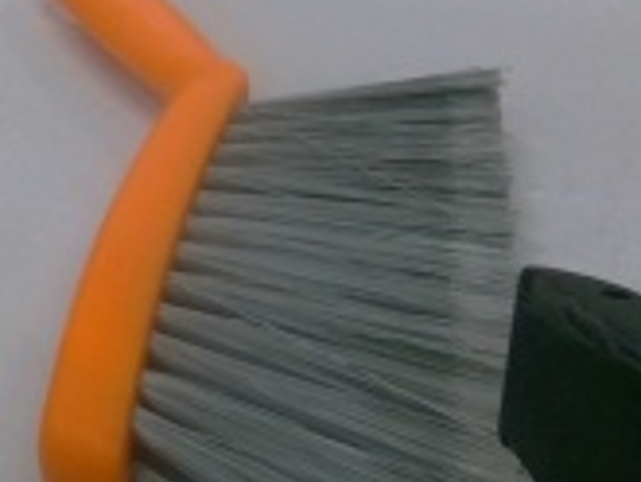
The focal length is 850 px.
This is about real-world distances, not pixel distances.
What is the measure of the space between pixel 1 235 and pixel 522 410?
12.5 centimetres

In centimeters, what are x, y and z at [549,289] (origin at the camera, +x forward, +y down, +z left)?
(9.6, 0.5, -2.3)

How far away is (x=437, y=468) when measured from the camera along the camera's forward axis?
14.5cm

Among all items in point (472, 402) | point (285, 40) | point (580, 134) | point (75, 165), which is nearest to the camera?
point (472, 402)

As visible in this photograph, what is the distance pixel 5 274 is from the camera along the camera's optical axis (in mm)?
171

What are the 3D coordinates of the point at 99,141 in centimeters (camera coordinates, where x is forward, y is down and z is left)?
(20.7, -2.5, 5.5)

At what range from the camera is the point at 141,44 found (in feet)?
0.725

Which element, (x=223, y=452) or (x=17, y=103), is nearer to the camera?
(x=223, y=452)

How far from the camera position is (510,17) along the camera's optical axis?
0.860 ft

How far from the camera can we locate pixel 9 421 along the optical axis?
14.4cm

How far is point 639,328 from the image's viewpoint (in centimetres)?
8.9

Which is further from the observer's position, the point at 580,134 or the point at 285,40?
the point at 285,40

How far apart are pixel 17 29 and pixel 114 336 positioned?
0.480 ft

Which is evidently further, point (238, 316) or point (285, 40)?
point (285, 40)

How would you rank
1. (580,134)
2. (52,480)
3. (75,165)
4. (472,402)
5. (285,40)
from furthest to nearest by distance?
(285,40)
(580,134)
(75,165)
(472,402)
(52,480)

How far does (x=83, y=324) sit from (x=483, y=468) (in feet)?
0.231

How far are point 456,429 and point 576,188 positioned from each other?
78mm

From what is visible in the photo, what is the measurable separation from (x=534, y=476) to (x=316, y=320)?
0.073m

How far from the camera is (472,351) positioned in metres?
0.162

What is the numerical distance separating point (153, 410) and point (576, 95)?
0.145 meters

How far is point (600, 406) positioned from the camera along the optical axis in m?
0.087

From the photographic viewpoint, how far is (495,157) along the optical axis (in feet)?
0.680

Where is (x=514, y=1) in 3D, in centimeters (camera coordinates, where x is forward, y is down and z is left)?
(26.9, -7.0, -5.5)
